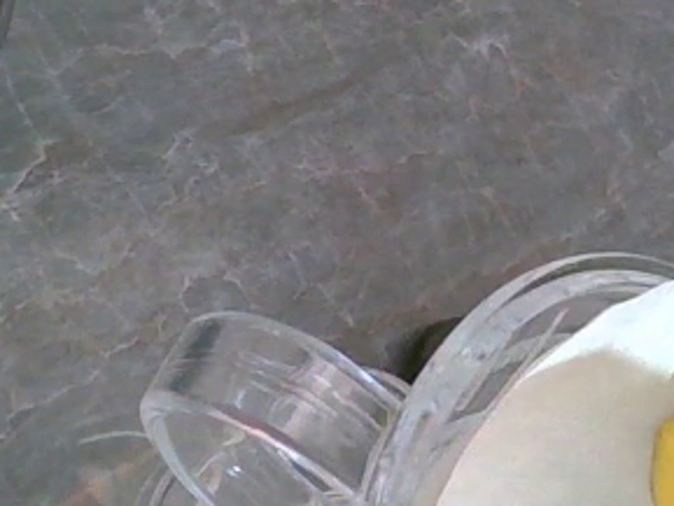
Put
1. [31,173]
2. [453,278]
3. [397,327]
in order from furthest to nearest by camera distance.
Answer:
[453,278] → [397,327] → [31,173]

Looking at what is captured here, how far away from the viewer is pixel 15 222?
10.67 inches

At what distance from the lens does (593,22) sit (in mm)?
463

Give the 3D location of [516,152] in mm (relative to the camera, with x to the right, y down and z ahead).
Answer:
(78, -43, 406)

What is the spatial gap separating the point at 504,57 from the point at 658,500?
303 mm

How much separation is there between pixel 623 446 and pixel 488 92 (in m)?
0.28

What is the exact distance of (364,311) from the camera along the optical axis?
33.6 centimetres

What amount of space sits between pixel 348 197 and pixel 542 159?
0.371 feet

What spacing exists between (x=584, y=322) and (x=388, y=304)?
226mm

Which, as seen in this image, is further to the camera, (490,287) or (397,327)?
(490,287)

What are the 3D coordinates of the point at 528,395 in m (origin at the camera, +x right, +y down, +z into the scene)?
(0.028, 0.021, 0.134)

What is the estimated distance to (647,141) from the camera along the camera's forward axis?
18.36 inches

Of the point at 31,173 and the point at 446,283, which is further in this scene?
the point at 446,283

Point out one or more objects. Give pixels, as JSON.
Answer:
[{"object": "clear dripper", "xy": [404, 455]}]

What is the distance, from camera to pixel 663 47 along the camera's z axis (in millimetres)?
495

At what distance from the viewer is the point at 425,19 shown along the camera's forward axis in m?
0.39

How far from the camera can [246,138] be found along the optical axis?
32.6 centimetres

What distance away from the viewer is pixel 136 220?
294 millimetres
